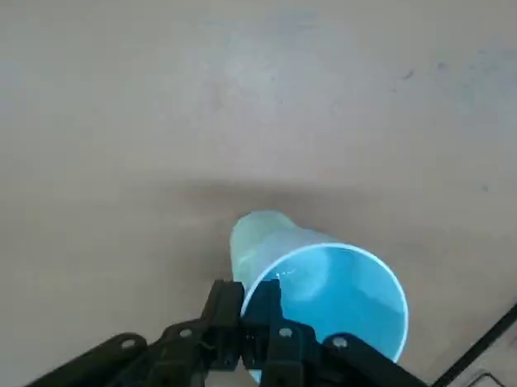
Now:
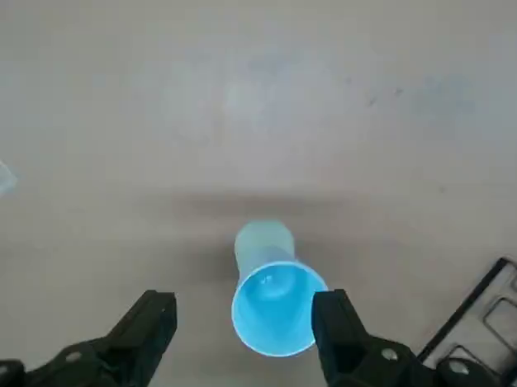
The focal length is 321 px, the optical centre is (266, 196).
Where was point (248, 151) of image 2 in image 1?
[253, 129]
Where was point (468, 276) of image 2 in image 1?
[505, 293]
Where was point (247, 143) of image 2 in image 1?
[253, 119]
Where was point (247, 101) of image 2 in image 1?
[256, 69]
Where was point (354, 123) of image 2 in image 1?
[383, 103]
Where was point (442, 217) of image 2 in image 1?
[479, 222]
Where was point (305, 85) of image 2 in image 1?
[326, 53]
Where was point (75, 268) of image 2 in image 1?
[46, 256]
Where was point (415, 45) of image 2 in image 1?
[465, 11]
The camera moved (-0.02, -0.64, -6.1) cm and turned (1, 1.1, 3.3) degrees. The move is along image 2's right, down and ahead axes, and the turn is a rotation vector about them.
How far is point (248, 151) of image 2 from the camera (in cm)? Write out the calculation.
Same point in image 1: (253, 129)
Lens distortion: small
With the camera's turn undone = (253, 129) rotated by (-1, -1.1, -3.3) degrees = (243, 136)
Disparity in y = 136 − 151 = -15 px
Pixels from centre = 136 − 196 = -60 px
Depth = (focal length × move down − pixels from centre × move ahead) / disparity = (321 × (-0.64) − (-60) × (-6.1)) / (-15) = (-205.44 − 366) / (-15) = -571.44 / (-15) = 38.1 cm
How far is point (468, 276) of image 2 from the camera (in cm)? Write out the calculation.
Same point in image 1: (505, 293)
Lens distortion: small
With the camera's turn undone = (505, 293) rotated by (-1, -1.1, -3.3) degrees = (502, 284)
Disparity in x = 502 − 468 = 34 px
Pixels from centre = 502 − 266 = 236 px
Depth = (focal length × move right − pixels from centre × move ahead) / disparity = (321 × (-0.02) − 236 × (-6.1)) / 34 = (-6.42 − (-1439.6)) / 34 = 1433.18 / 34 = 42.2 cm
